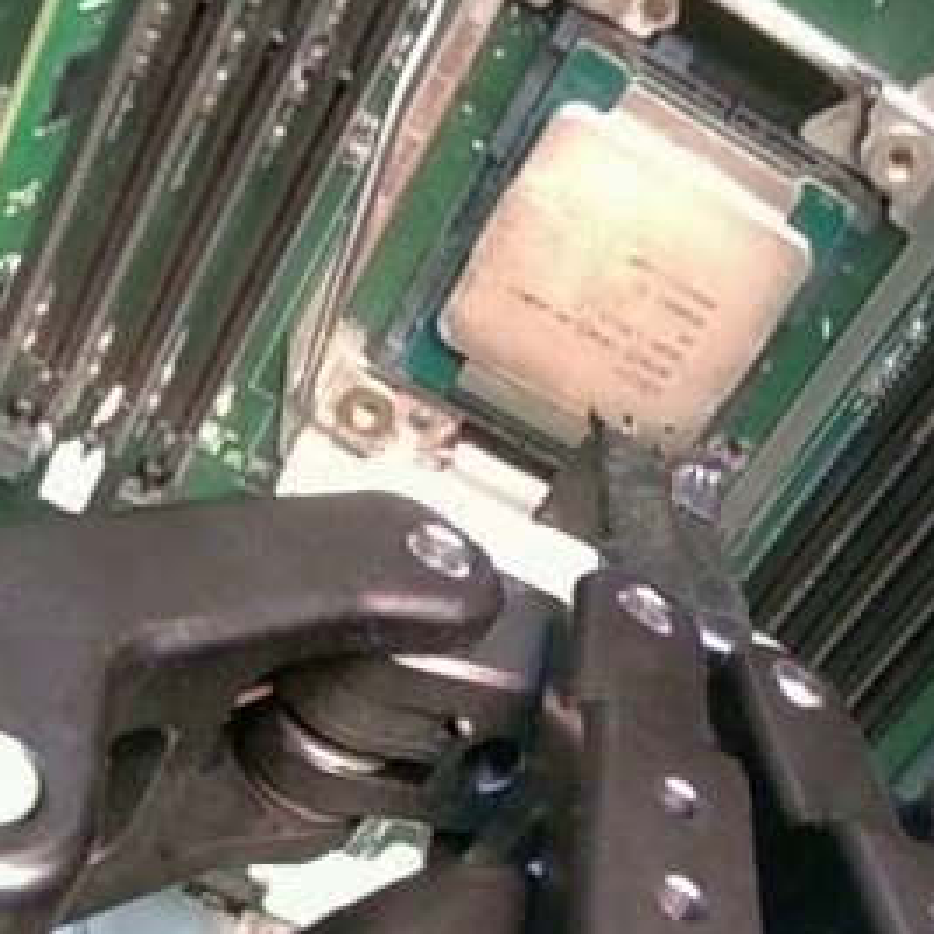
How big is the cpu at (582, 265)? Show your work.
True size ≈ 4.3 cm
Opposite edges: (493, 209), (747, 370)
Size in pixels = √((747 - 493)² + (370 - 209)²) = 301 px
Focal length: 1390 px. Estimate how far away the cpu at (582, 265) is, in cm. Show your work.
Distance = focal length × true size / size in pixels = 1390 × 4.3 / 301 = 19.9 cm
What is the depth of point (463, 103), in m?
0.19
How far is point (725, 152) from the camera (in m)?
0.19
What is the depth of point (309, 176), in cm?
19.3
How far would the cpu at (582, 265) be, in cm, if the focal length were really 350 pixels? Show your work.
Distance = focal length × true size / size in pixels = 350 × 4.3 / 301 = 5.0 cm
